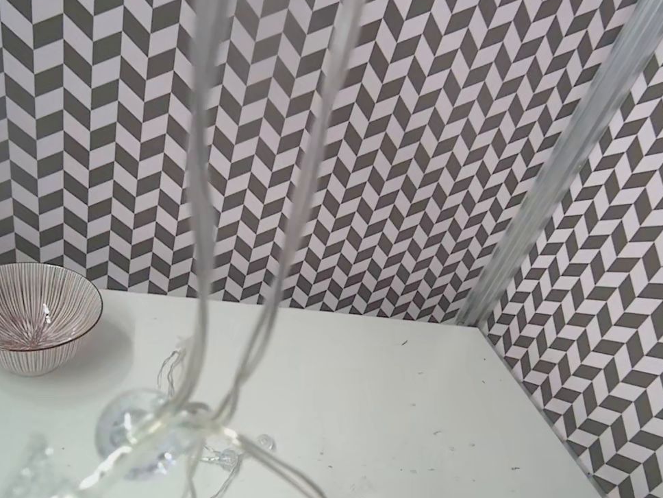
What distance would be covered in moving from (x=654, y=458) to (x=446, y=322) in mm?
330

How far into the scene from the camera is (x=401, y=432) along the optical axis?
1.767 feet

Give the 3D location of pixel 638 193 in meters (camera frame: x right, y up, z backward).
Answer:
(0.361, 0.056, -0.624)

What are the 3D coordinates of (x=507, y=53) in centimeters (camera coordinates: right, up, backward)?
(20.2, 21.0, -61.1)

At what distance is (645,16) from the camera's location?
2.049 ft

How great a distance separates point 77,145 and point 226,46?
195 millimetres

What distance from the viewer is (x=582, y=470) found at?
0.630m

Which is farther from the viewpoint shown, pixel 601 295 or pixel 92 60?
pixel 601 295

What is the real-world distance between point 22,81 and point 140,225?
0.190 meters

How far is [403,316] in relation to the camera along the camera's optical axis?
0.789 m

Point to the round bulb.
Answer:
(134, 434)

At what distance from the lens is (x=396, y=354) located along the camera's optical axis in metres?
0.665

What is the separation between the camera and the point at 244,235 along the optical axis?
2.024 feet

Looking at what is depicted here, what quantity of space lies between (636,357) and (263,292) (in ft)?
1.552

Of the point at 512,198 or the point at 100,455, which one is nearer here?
the point at 100,455

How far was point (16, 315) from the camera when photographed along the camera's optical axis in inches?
16.81

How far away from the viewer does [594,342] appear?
64.6cm

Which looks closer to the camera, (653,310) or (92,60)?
(92,60)
